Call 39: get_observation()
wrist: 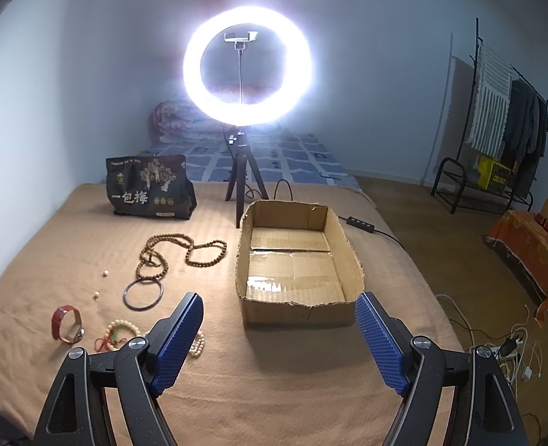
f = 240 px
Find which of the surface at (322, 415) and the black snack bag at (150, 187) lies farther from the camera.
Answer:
The black snack bag at (150, 187)
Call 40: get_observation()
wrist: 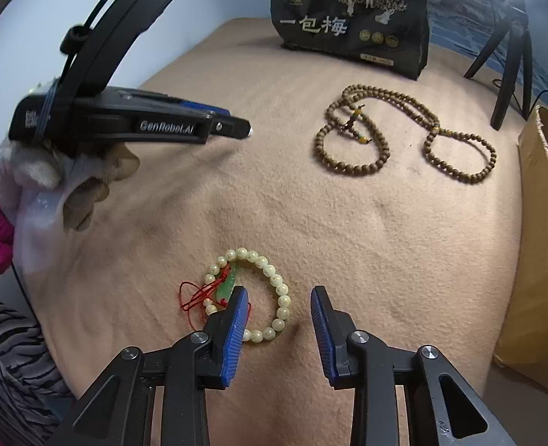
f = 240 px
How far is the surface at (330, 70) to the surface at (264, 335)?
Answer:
Approximately 30.3 centimeters
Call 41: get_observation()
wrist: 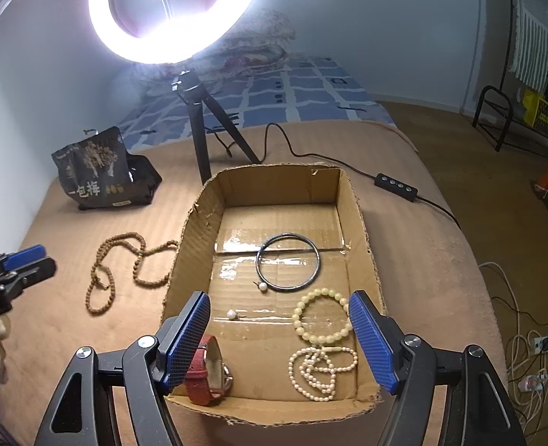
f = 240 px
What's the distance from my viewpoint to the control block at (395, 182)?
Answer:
Approximately 32.1 centimeters
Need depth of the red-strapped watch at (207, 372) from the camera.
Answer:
Approximately 14.2 centimeters
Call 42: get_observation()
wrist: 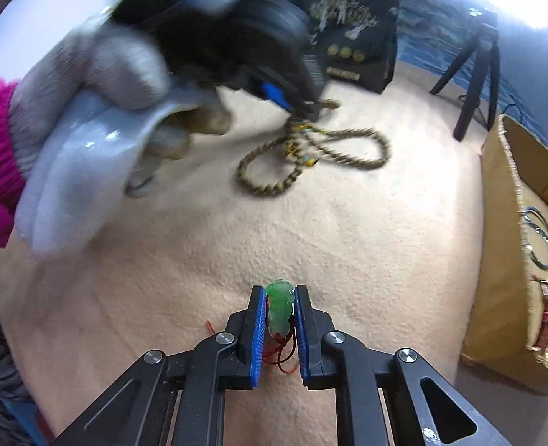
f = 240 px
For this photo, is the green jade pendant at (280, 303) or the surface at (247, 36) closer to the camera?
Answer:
The surface at (247, 36)
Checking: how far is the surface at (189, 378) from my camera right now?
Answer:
Approximately 5.5 centimeters
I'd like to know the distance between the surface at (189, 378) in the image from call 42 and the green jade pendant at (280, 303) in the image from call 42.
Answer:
Approximately 6.6 centimeters
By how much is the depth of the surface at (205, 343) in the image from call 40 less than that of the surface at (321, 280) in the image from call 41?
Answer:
16.9 centimeters
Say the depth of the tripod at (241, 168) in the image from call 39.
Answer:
Approximately 50.3 centimeters
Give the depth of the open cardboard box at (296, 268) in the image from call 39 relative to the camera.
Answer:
Approximately 40.3 centimeters
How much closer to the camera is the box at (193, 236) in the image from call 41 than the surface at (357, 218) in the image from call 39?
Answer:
34.4 centimeters
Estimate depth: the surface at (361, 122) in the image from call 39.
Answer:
Approximately 165.1 centimeters
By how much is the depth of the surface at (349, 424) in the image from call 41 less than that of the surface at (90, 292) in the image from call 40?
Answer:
3.0 centimeters
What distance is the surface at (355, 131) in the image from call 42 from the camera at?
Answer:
Approximately 21.1 centimeters
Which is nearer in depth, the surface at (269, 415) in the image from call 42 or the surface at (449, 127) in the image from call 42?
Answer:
The surface at (269, 415) in the image from call 42
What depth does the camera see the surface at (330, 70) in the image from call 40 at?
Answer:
Approximately 25.3 centimeters
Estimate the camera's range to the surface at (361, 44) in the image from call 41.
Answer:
Approximately 110.6 centimeters
